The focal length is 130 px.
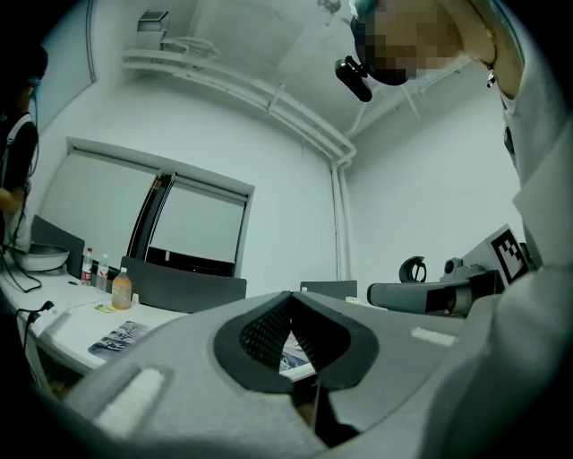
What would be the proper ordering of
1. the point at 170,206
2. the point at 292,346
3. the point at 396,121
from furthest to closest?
the point at 396,121
the point at 170,206
the point at 292,346

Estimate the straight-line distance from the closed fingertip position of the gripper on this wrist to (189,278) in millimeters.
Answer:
826

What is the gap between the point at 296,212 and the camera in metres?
1.32

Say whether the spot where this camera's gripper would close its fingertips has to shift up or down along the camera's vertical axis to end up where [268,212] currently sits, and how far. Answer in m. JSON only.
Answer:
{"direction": "up", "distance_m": 0.171}

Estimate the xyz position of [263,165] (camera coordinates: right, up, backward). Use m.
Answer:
(-0.233, 0.598, -1.240)

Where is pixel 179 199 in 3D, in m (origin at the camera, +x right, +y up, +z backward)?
(-0.878, 0.222, -0.917)

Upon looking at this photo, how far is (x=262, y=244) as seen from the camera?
1.04 metres

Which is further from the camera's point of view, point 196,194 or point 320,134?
point 320,134

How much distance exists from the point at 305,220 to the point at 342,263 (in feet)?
2.06

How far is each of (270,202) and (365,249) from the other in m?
1.20

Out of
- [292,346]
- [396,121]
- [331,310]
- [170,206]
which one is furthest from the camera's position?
[396,121]

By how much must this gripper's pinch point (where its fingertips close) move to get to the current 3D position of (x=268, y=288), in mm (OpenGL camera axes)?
(-158, -418, -868)

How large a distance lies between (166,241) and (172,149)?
720 millimetres

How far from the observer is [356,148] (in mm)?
1933

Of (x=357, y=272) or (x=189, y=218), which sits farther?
(x=357, y=272)

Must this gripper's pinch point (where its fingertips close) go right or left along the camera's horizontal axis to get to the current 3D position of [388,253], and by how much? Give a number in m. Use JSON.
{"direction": "right", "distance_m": 1.050}

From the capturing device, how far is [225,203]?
3.699 ft

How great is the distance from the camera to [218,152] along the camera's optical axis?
3.302ft

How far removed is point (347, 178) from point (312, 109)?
51.93 inches

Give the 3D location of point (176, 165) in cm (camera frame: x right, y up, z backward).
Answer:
(-86.0, 47.7, -82.4)

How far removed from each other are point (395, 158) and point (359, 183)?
595mm

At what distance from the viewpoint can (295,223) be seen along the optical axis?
128.0cm

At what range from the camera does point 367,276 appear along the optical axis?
1.34 meters

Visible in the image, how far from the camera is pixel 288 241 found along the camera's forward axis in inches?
46.53

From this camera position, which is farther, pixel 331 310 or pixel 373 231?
pixel 373 231

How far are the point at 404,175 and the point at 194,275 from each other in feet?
7.13

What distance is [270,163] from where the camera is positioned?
51.01 inches
